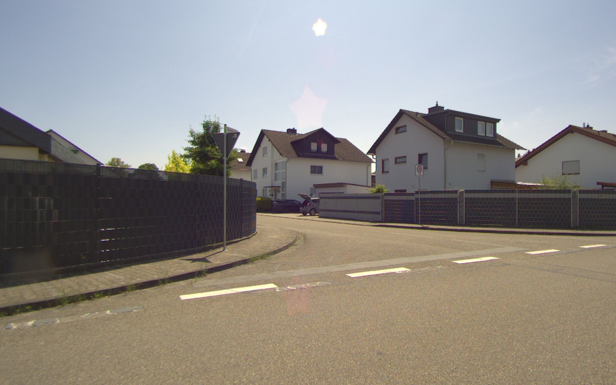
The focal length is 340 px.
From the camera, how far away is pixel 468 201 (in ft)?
59.8

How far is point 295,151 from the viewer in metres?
40.3

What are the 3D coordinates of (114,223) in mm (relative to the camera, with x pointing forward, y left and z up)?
(6920, 3928, -612)

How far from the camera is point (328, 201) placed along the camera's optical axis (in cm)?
2734

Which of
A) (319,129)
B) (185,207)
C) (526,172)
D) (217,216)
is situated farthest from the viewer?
(319,129)

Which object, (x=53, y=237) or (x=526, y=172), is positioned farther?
(x=526, y=172)

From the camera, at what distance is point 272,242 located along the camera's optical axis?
9309 mm

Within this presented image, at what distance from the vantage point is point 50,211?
5993mm

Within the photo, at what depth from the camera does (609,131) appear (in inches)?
1320

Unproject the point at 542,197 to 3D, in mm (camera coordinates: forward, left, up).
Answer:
(17028, -12095, -270)

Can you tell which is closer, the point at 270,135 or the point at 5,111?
the point at 5,111

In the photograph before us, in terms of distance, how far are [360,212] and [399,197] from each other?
3949 millimetres

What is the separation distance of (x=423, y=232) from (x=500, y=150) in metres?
20.4

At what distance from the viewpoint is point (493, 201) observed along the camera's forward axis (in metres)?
17.7

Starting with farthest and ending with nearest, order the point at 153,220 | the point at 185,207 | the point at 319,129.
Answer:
the point at 319,129 → the point at 185,207 → the point at 153,220

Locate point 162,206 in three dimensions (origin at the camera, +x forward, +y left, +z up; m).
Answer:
(7.84, 3.36, -0.32)

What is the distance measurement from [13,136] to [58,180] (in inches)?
272

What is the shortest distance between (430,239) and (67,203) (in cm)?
932

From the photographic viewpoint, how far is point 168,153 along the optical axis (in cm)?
2061

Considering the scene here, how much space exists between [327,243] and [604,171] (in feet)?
109

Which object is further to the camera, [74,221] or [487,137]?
[487,137]

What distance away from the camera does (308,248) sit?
877 centimetres

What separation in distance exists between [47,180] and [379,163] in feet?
90.1
